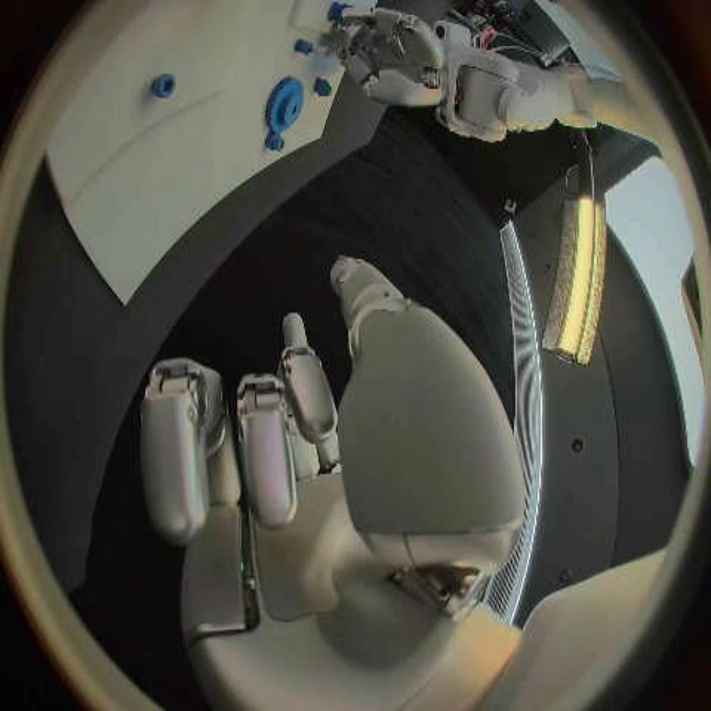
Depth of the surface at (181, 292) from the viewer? I'd estimate 214 millimetres.
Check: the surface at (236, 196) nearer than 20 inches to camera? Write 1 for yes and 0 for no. 1
